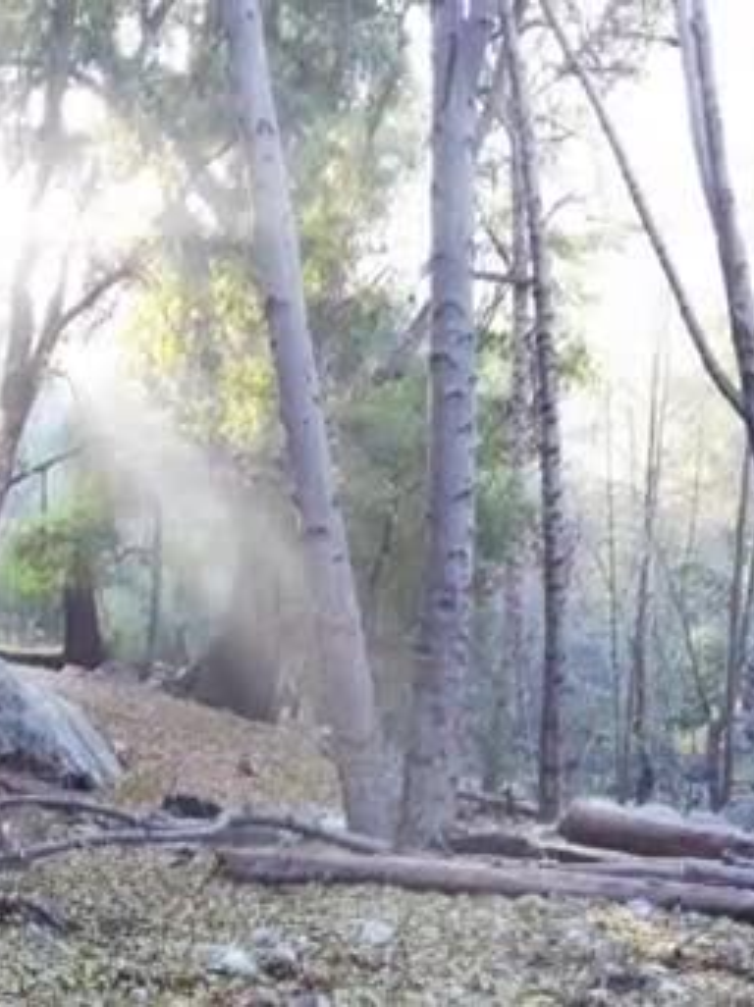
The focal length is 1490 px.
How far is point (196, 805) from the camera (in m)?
7.098
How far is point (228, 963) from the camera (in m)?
3.386
